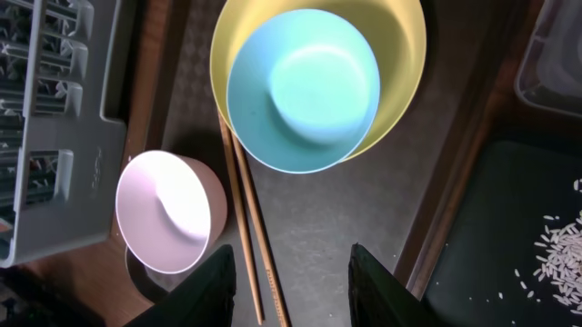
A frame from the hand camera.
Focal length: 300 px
(1) Quick check: fingertips to the light blue bowl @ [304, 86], along the approach axis, how far?
Solution: 0.196m
(2) Quick check: fingertips to the small white cup, along the approach axis, how far?
Solution: 0.212m
(3) Quick check: fingertips to the yellow plate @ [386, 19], along the approach axis, how far?
Solution: 0.187m
(4) vertical distance from gripper axis to the yellow plate (gripper frame)?
Solution: 0.078m up
(5) Tell me if the small white cup is further right than the fingers. Return a boolean.
Solution: false
